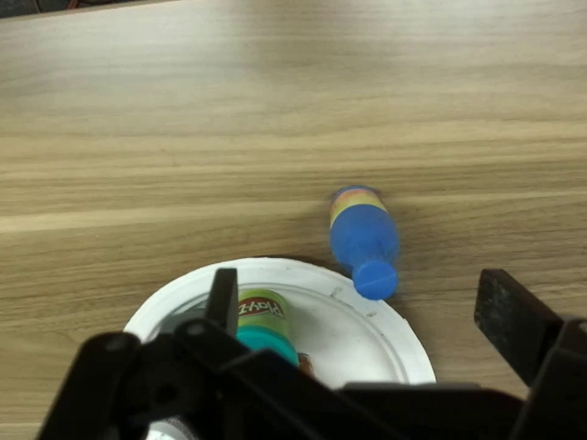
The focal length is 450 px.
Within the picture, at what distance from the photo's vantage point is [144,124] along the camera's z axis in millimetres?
269

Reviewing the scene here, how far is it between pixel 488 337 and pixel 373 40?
0.170m

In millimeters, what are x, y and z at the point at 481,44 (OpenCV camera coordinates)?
(101, -95, 247)

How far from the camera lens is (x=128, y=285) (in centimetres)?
29.8

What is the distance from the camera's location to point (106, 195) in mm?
282

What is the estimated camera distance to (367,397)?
0.093 meters

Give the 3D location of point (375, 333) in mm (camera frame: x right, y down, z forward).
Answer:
(51, 71, 284)

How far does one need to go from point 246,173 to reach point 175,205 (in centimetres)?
5.1

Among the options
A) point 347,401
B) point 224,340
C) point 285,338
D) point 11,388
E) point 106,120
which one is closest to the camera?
point 347,401

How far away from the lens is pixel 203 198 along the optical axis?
27.9 centimetres

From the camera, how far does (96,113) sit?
268 mm

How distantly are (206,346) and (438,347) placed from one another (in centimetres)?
23.0

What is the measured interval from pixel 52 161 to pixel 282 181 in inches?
5.75

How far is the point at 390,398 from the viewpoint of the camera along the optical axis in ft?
0.306

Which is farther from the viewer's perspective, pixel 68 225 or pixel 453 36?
pixel 68 225

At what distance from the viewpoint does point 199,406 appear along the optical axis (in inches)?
4.52

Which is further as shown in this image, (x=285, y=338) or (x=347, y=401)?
(x=285, y=338)

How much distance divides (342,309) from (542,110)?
161 millimetres

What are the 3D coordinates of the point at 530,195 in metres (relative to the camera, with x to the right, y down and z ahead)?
(0.138, -0.014, 0.268)

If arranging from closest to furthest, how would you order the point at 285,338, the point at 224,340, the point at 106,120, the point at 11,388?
the point at 224,340 → the point at 285,338 → the point at 106,120 → the point at 11,388

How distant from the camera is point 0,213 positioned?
28.9cm
